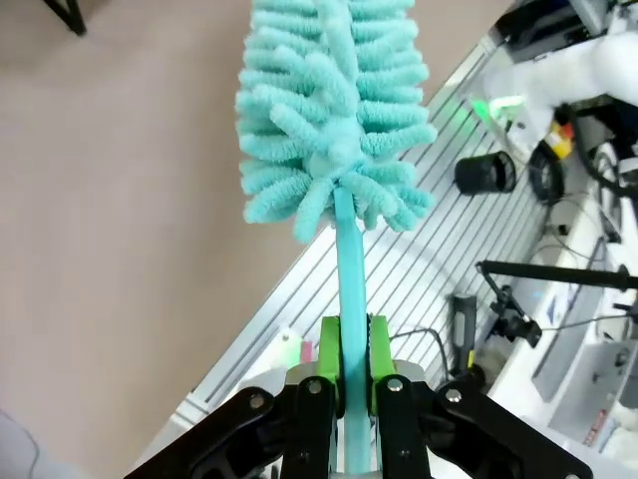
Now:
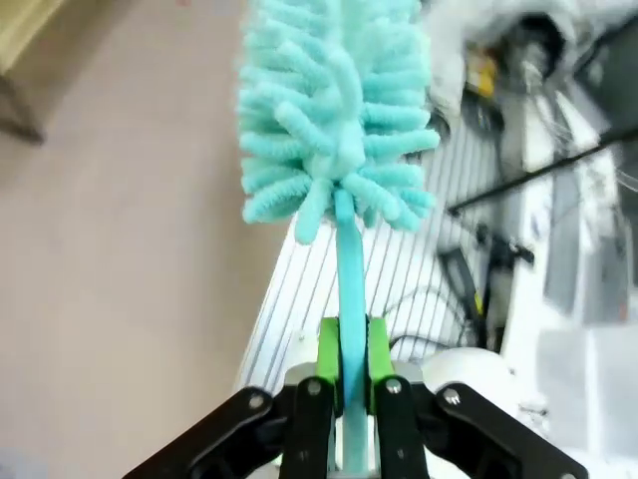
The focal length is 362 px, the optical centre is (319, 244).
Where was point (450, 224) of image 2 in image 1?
[474, 273]
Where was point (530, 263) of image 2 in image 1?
[535, 339]
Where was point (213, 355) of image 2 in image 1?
[194, 338]
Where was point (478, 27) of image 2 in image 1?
[583, 91]
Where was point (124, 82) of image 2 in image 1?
out of view
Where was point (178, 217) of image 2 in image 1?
[207, 177]
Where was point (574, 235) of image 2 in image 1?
[583, 328]
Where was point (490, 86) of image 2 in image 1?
[565, 152]
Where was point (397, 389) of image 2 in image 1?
on the gripper
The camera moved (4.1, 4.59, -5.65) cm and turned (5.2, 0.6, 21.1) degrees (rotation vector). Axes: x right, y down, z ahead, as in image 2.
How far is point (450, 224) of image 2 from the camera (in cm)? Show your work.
In image 1: (474, 273)
Lens distortion: too large to triangulate
Depth ≈ 79.5 cm
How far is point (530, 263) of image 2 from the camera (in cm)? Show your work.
In image 1: (535, 339)
Lens distortion: too large to triangulate
Depth ≈ 72.3 cm
